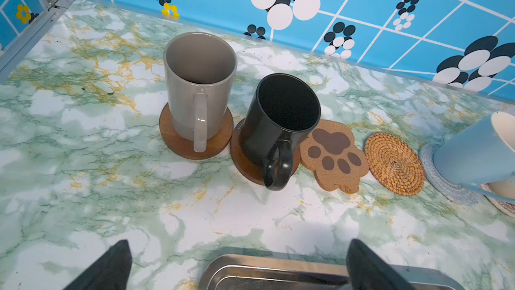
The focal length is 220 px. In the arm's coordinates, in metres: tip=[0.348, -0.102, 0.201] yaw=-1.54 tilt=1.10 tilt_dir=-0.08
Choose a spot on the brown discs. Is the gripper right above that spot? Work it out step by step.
Brown discs: at (178, 145)
Going straight down, the gripper lands at: (200, 276)
Offset right in the picture ≈ -0.044 m
Offset up in the picture ≈ 0.145 m
Picture right, in the arm's axes = (cos(yaw), sin(yaw)) = (cos(-1.54), sin(-1.54)) = (0.031, -1.000)
Picture up, in the arm's axes = (-sin(yaw), cos(yaw)) = (1.000, 0.031)
Move = offset right × picture right + offset up × picture up = -0.044 × (0.031, -1.000) + 0.145 × (1.000, 0.031) = (0.144, 0.048) m
Goal = tip + move = (0.348, -0.102) + (0.144, 0.048) = (0.492, -0.054) m
Distance to move = √(0.144² + 0.048²) = 0.152 m
Lined up (within 0.02 m)? 0.152 ≥ 0.02, so no
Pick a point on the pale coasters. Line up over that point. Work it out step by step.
Pale coasters: at (442, 180)
Going straight down, the gripper lands at: (200, 276)
Offset right in the picture ≈ 0.396 m
Offset up in the picture ≈ 0.126 m
Picture right, in the arm's axes = (cos(yaw), sin(yaw)) = (cos(-1.54), sin(-1.54)) = (0.031, -1.000)
Picture up, in the arm's axes = (-sin(yaw), cos(yaw)) = (1.000, 0.031)
Move = offset right × picture right + offset up × picture up = 0.396 × (0.031, -1.000) + 0.126 × (1.000, 0.031) = (0.138, -0.392) m
Goal = tip + move = (0.348, -0.102) + (0.138, -0.392) = (0.486, -0.494) m
Distance to move = √(0.138² + (-0.392)²) = 0.416 m
Lined up before the move (within 0.02 m)? 0.416 ≥ 0.02, so no
